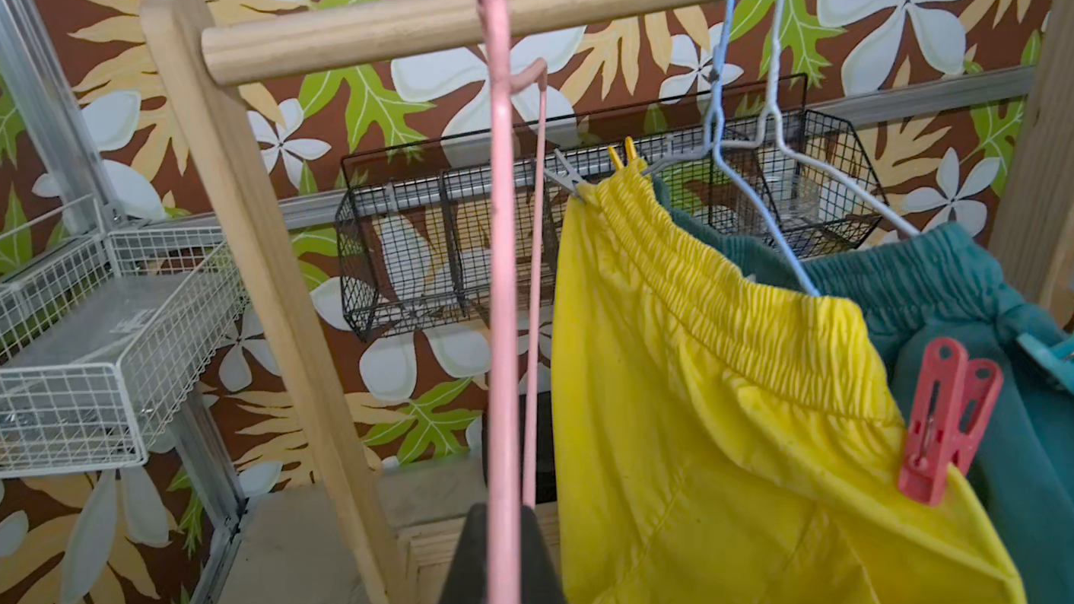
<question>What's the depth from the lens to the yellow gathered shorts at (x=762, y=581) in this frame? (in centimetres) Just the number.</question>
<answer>26.5</answer>
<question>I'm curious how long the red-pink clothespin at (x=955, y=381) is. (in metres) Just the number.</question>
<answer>0.052</answer>
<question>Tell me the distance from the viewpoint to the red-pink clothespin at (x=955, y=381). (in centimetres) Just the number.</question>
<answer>18.2</answer>
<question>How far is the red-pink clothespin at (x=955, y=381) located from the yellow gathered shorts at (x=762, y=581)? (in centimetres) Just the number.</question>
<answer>14.6</answer>
